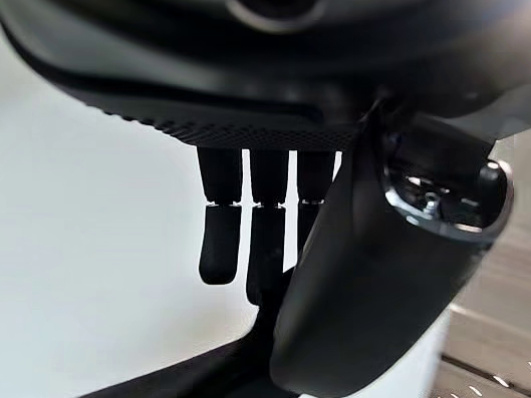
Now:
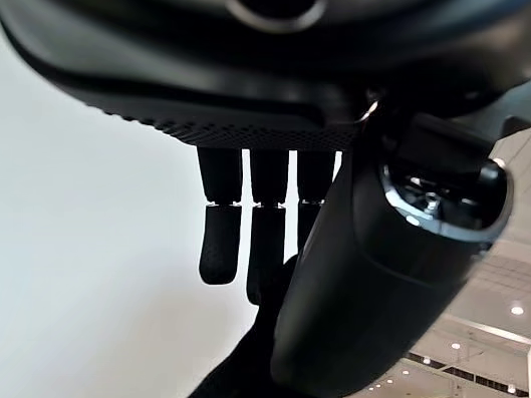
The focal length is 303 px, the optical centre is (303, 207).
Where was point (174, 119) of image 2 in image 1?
on the gripper
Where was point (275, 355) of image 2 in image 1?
on the gripper
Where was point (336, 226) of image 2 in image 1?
on the gripper
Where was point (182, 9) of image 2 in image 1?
on the gripper
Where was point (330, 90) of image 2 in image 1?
on the gripper
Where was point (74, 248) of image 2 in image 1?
hidden
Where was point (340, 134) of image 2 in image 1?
on the gripper
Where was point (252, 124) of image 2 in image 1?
on the gripper
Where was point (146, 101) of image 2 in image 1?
on the gripper
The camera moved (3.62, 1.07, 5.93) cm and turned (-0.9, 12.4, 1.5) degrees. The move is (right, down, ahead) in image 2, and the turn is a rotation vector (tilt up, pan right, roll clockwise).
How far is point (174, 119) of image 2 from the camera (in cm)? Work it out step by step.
Same point in image 1: it moves with the camera, so can't triangulate
Estimated depth ≈ 7.1 cm
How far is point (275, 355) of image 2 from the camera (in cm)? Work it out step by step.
Same point in image 1: it moves with the camera, so can't triangulate
Estimated depth ≈ 10.9 cm
